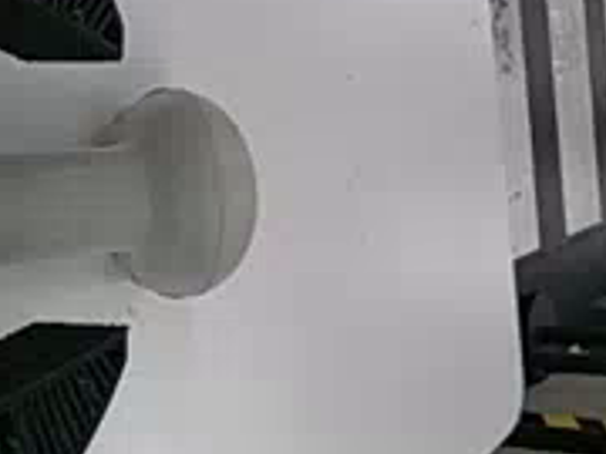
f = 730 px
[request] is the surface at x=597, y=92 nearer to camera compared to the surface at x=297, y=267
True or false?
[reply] False.
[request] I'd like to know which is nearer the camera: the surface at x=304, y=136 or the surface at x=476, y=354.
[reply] surface at x=304, y=136
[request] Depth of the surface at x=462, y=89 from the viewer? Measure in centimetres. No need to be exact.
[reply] 52
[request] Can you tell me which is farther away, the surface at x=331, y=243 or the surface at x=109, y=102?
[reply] surface at x=331, y=243
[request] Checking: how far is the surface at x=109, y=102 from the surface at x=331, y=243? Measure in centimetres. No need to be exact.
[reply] 15
